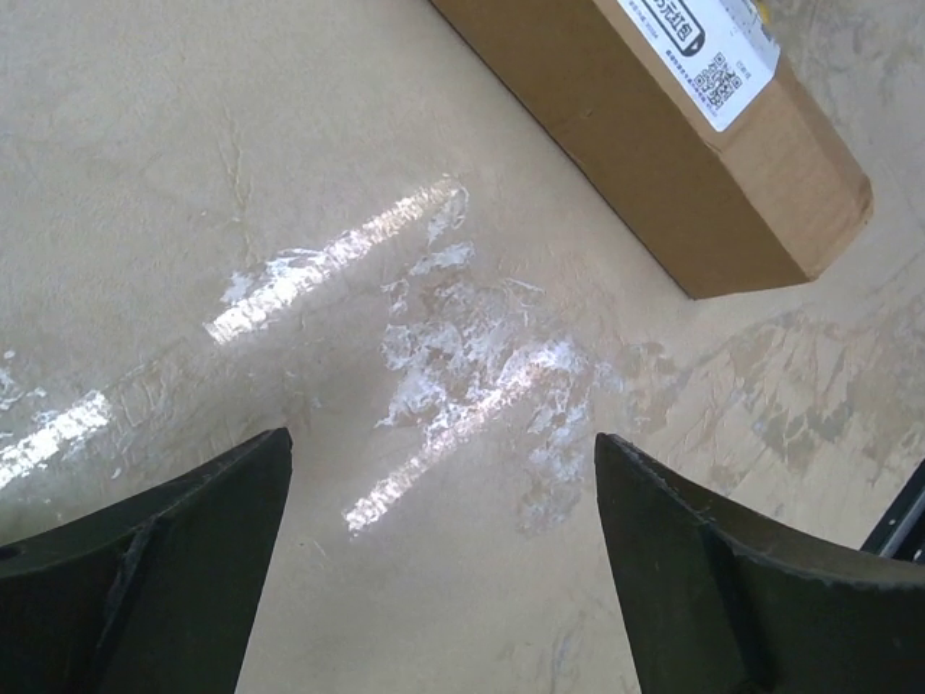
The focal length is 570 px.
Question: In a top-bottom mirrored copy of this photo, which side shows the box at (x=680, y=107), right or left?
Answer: right

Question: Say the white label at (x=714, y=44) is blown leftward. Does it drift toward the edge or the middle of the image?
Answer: the middle

